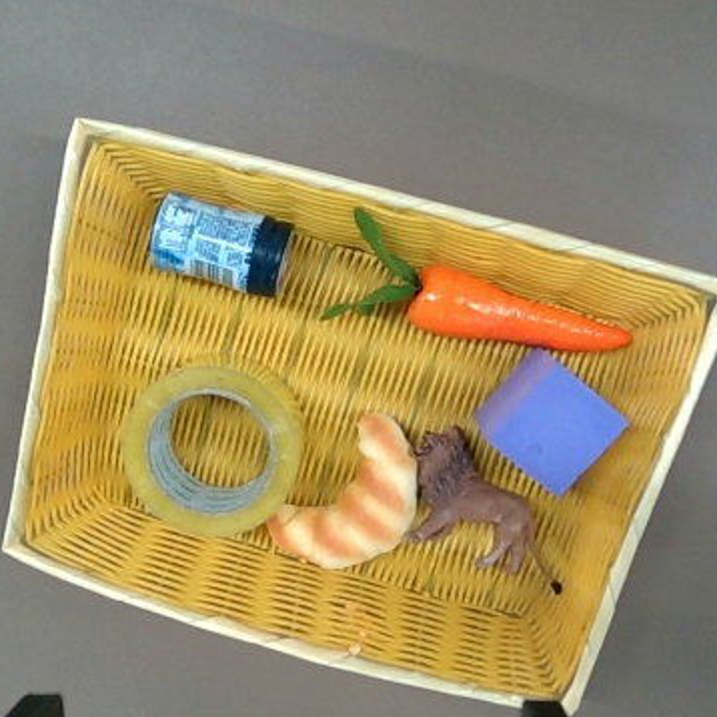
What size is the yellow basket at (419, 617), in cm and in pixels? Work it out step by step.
Real size ≈ 38.1 cm
Opposite edges: (39, 345), (652, 504)
Size in the image = √((652 - 39)² + (504 - 345)²) = 633 px
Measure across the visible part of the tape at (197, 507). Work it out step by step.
Real size ≈ 11.0 cm
Opposite edges: (177, 371), (254, 525)
Size in the image = √((254 - 177)² + (525 - 371)²) = 172 px
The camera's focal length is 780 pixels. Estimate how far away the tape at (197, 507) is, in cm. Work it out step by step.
Depth = focal length × real size / size in the image = 780 × 11.0 / 172 = 49.9 cm
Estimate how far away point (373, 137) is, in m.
0.49
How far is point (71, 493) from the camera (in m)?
0.53
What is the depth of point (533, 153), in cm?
48.3
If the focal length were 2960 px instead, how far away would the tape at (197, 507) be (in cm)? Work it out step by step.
Depth = focal length × real size / size in the image = 2960 × 11.0 / 172 = 189.3 cm
